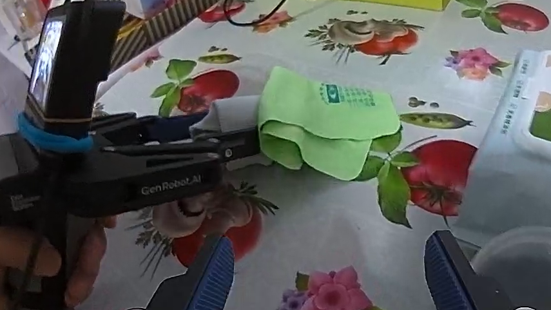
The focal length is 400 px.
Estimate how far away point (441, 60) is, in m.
0.36
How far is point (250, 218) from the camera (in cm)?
26.6
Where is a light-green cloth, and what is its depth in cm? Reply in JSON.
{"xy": [321, 124], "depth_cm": 29.2}
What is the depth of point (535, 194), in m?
0.18
